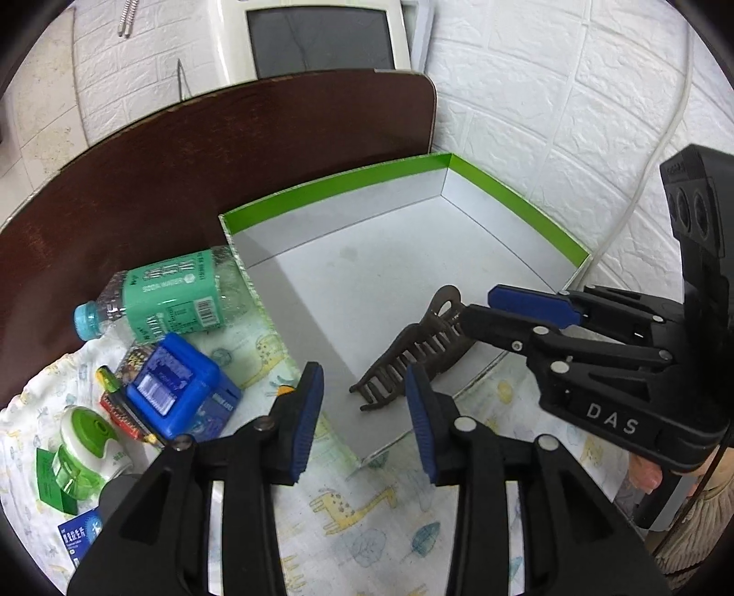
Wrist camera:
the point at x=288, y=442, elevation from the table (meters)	0.109
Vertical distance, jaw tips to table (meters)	0.065
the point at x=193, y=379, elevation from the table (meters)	0.053
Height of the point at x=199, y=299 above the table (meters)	0.049
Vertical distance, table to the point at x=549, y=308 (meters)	0.087
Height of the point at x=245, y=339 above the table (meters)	0.000
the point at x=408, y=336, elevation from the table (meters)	0.038
